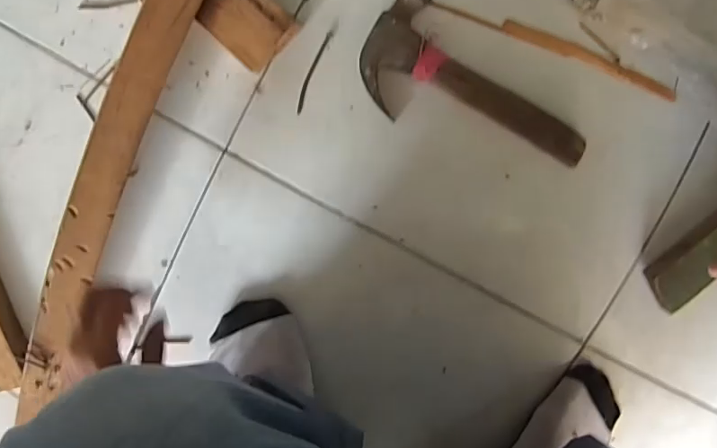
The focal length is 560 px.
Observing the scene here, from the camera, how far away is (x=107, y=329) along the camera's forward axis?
387 mm

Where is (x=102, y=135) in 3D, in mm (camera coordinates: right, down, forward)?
(-214, -71, 425)

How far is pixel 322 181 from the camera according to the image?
1.639ft

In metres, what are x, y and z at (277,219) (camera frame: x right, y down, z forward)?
(-0.074, -0.004, 0.508)

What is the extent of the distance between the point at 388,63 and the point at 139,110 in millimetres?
210

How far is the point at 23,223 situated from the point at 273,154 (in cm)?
29.1

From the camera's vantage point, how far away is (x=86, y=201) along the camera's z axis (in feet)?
1.432

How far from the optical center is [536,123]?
1.535ft

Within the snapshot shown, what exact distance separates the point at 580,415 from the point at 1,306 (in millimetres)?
621

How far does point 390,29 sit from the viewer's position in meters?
0.439

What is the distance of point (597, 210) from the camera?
1.610 ft

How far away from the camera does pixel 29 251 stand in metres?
0.524

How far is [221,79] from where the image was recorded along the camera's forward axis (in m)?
0.483

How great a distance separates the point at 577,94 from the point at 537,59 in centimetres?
4.9

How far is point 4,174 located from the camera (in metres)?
0.505

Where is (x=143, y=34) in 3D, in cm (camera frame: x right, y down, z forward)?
(-17.2, -15.0, 40.2)

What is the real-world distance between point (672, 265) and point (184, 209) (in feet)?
1.535

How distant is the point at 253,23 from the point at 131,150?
0.149 meters
